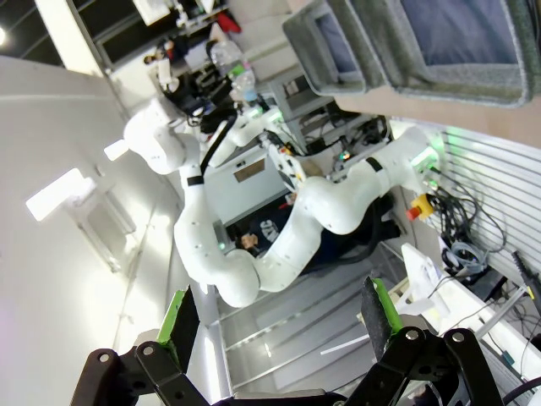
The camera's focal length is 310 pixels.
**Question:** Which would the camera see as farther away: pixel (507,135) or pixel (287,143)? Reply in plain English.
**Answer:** Of pixel (507,135) and pixel (287,143), the more distant from the viewpoint is pixel (287,143).

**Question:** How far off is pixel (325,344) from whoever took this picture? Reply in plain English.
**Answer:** Along the camera's viewing axis, pixel (325,344) is 11.2ft out.

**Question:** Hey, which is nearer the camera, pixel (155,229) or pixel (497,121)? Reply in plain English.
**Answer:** Looking at pixel (155,229) and pixel (497,121), the camera sits closer to pixel (497,121).

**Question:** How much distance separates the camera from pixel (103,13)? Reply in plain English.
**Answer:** From the lens, pixel (103,13) is about 15.9ft away.

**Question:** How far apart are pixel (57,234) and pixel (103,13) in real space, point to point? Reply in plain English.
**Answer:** distance from pixel (57,234) to pixel (103,13) is roughly 17.8ft

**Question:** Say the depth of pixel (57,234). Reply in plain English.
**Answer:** Along the camera's viewing axis, pixel (57,234) is 6.6ft out.

